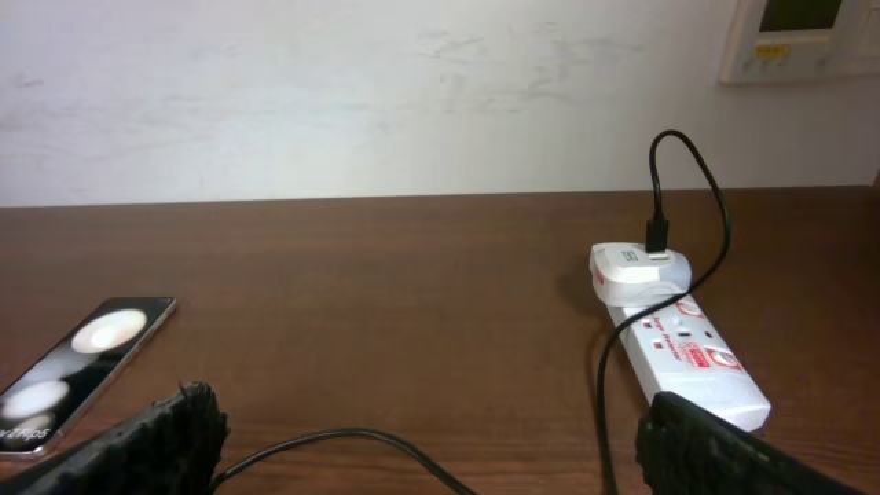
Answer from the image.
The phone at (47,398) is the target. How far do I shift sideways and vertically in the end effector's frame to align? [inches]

Left by 11.1 in, down by 6.4 in.

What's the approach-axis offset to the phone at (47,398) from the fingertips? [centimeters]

17.2 cm.

